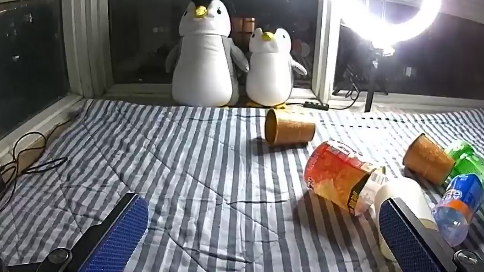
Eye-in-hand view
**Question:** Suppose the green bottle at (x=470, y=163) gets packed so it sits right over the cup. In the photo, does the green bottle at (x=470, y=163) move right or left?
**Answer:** left

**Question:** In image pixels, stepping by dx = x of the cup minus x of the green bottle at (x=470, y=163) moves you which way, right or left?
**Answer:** left

